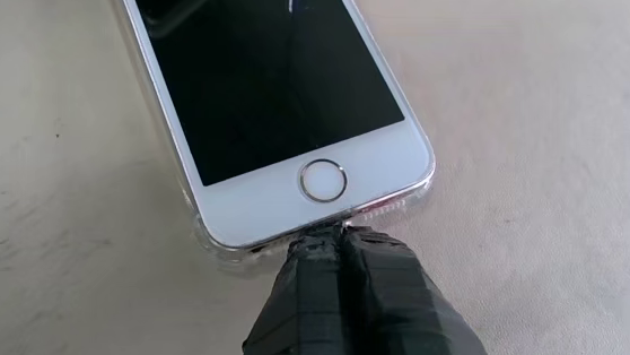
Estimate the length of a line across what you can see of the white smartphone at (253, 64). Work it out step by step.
Real size ≈ 5.8 cm
Edges: (160, 100), (364, 23)
Size in pixels = √((364 - 160)² + (100 - 23)²) = 218 px
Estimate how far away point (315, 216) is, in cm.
10.0
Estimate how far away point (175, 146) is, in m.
0.10
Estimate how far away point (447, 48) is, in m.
0.13
